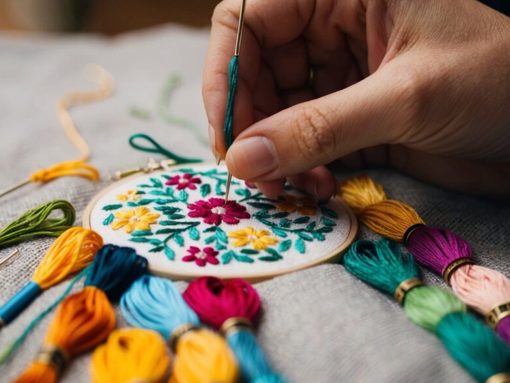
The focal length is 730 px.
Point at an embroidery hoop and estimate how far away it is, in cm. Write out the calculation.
Location: (210, 270)
Endpoints: (82, 214), (342, 254)
Size in the image = √((342 - 82)² + (254 - 214)²) = 263 px
Real size ≈ 8.1 cm
Distance = focal length × real size / size in the image = 730 × 8.1 / 263 = 22.5 cm
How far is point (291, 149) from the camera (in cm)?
22.6
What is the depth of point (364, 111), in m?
0.220
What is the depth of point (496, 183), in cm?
26.5
